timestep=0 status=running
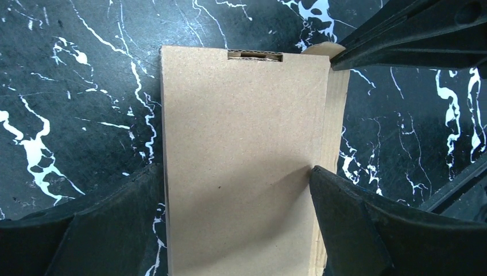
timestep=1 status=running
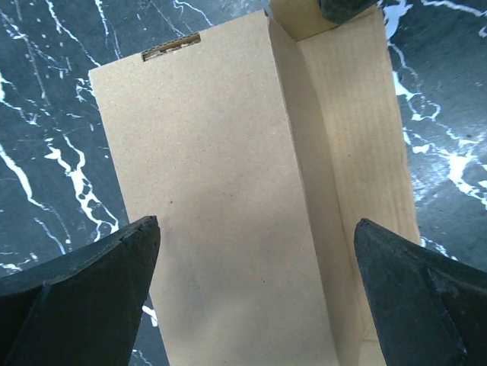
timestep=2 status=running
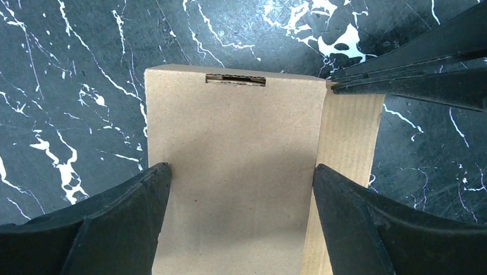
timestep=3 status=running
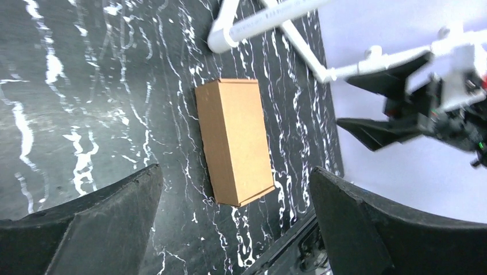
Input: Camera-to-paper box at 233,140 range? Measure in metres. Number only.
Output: 0.350
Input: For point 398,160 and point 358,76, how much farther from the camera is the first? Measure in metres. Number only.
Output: 0.311
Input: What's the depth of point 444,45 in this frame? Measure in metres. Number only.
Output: 0.517
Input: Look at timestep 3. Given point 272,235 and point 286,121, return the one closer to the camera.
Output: point 272,235
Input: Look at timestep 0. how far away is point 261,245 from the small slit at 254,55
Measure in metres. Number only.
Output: 0.109
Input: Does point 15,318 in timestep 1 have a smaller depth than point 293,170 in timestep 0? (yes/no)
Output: yes
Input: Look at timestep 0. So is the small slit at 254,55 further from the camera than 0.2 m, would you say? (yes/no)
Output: no
